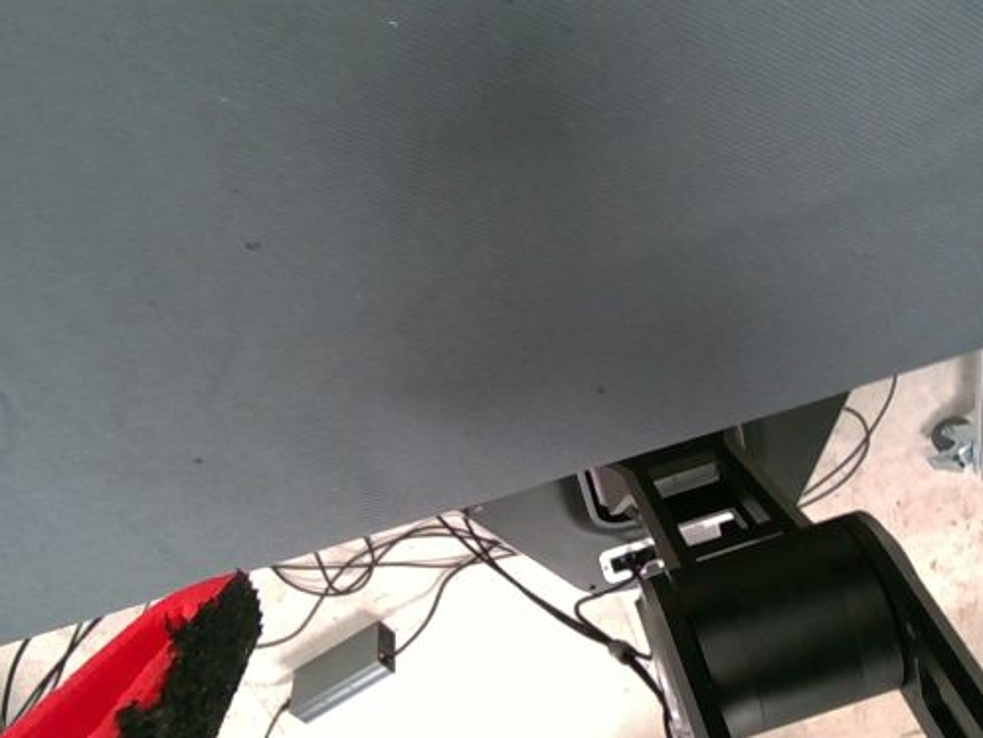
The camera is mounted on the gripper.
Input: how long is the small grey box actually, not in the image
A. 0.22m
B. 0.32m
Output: A.
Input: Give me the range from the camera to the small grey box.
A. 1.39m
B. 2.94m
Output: A.
